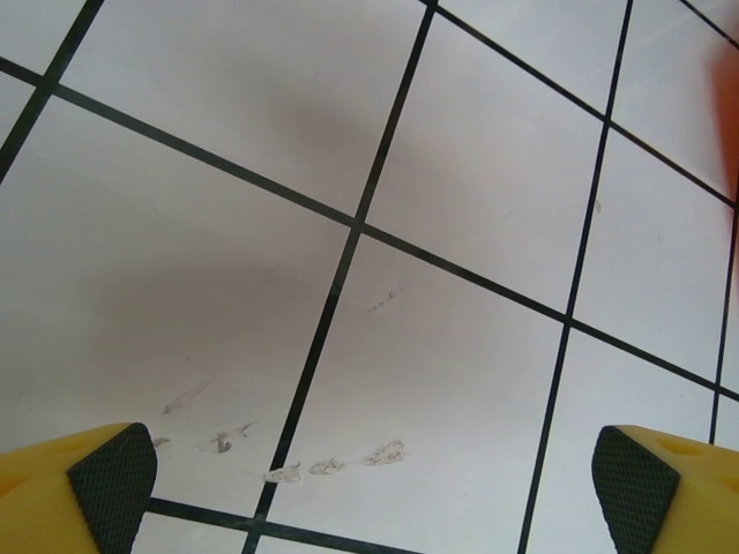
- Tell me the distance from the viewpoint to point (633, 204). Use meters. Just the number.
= 0.215
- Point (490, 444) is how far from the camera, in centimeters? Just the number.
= 16.9
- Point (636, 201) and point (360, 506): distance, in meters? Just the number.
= 0.184
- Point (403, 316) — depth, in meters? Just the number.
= 0.161
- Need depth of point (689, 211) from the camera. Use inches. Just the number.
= 9.1
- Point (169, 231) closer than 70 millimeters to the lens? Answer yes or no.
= no
